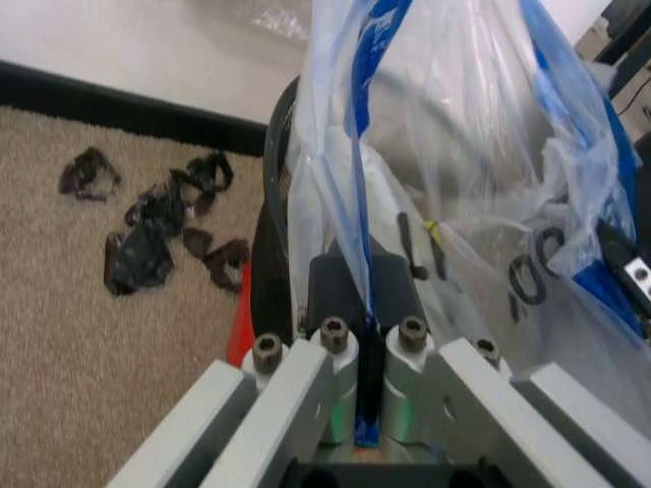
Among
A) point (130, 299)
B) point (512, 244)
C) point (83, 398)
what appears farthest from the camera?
point (130, 299)

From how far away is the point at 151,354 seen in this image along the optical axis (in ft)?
1.219

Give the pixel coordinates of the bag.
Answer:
(427, 131)

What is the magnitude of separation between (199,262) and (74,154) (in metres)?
0.190

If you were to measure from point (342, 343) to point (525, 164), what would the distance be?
216 millimetres

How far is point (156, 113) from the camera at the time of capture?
0.458 meters

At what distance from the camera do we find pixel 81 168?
42.2cm

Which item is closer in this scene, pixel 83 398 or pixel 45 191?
pixel 83 398

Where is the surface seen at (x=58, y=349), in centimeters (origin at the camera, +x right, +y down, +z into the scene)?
(-27.3, 8.1, 33.8)

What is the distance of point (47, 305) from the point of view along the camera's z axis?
349 mm

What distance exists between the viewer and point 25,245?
0.364m

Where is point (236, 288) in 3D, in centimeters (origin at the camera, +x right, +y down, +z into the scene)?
(-11.7, 4.4, 44.5)

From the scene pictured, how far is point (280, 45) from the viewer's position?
0.425 metres

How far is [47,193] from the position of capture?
0.394 m

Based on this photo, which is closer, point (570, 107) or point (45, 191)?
point (570, 107)

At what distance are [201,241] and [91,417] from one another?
0.193m

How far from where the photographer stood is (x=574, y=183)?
223 mm

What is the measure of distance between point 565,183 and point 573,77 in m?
0.057
